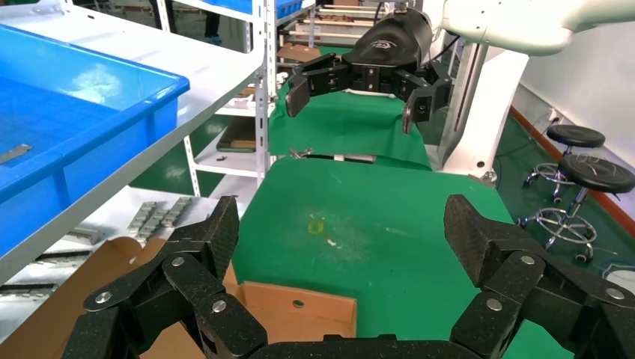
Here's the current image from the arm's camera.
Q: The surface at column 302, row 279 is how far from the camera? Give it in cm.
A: 58.0 cm
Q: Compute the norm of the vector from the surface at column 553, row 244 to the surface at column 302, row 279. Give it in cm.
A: 195.4 cm
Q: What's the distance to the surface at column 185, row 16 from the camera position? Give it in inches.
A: 151.6 in
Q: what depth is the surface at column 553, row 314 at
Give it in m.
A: 0.100 m
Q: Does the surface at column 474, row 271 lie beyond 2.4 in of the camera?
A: yes
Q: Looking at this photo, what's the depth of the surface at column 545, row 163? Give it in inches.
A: 98.8 in
